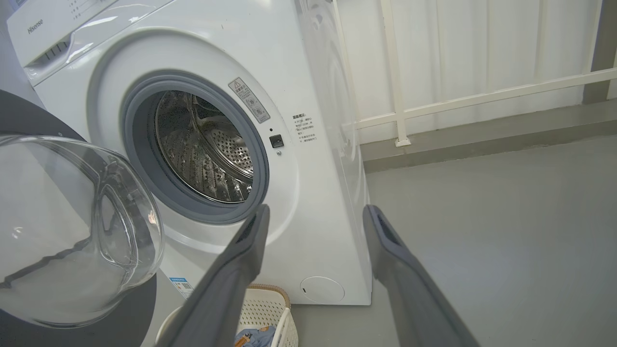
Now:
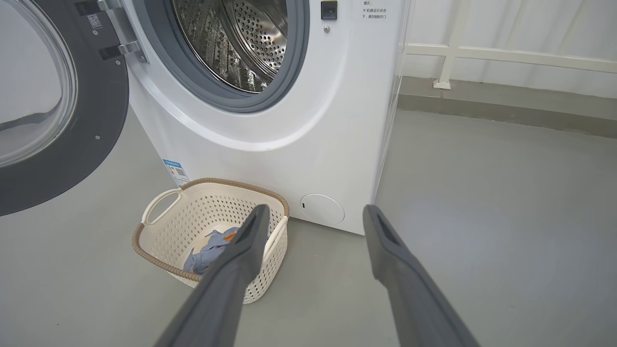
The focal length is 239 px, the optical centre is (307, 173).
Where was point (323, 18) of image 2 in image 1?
[274, 146]
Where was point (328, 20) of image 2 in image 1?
[277, 147]
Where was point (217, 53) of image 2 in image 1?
[205, 174]
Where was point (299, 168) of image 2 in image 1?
[290, 258]
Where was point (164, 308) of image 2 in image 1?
out of view
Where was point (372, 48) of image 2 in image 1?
[314, 159]
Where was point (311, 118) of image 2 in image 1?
[287, 214]
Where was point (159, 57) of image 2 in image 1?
[157, 194]
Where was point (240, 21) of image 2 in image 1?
[219, 145]
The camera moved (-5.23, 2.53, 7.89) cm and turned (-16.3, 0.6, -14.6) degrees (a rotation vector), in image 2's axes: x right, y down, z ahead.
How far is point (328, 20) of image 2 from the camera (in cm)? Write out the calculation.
Match in image 1: (277, 147)
Lens distortion: small
Corrected for the turn = (277, 147) rotated by (16.3, -0.6, 14.6) degrees = (289, 67)
Disparity in y = 67 - 20 = 47 px
Pixels from centre = 67 - 173 = -106 px
Depth = (focal length · move down - pixels from centre · move ahead) / disparity = (239 · 2.53 - (-106) · 7.89) / 47 = (604.67 - (-836.34)) / 47 = 1441.01 / 47 = 30.7 cm
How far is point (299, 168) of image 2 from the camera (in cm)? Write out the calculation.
Match in image 1: (290, 258)
Lens distortion: small
Corrected for the turn = (290, 258) rotated by (16.3, -0.6, 14.6) degrees = (277, 181)
Disparity in x = 277 - 299 = -22 px
Pixels from centre = 277 - 307 = -30 px
Depth = (focal length · move right - pixels from centre · move ahead) / disparity = (239 · (-5.23) - (-30) · 7.89) / (-22) = (-1249.97 - (-236.7)) / (-22) = -1013.27 / (-22) = 46.1 cm
